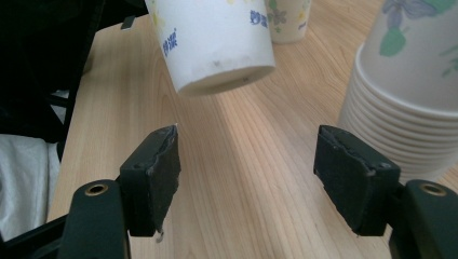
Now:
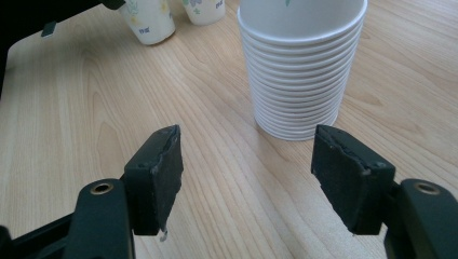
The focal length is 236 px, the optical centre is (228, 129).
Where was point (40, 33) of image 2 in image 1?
[120, 26]
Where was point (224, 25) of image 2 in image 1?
[302, 47]
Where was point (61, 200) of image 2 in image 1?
hidden
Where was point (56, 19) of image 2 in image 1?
[135, 14]
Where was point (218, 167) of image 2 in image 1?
[286, 207]
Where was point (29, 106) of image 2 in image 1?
[103, 96]
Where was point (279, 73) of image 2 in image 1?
[393, 136]
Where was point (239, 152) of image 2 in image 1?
[310, 195]
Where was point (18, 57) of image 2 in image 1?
[98, 46]
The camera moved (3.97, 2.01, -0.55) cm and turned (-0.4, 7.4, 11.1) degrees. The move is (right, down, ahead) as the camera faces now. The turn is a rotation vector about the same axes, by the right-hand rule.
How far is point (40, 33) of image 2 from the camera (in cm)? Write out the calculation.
Match in image 1: (120, 26)
Lens distortion: small
With the camera's turn undone = (120, 26) rotated by (0.4, -7.4, -11.1) degrees = (60, 44)
Disparity in x = 60 - 40 = 20 px
Pixels from centre = 60 - 228 = -168 px
Depth = (focal length * move right - pixels from centre * move ahead) / disparity = (236 * 3.97 - (-168) * (-0.55)) / 20 = (936.92 - 92.4) / 20 = 844.52 / 20 = 42.2 cm
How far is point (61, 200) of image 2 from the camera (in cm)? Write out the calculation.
Match in image 1: hidden, so can't triangulate
Estimated depth: about 20.3 cm
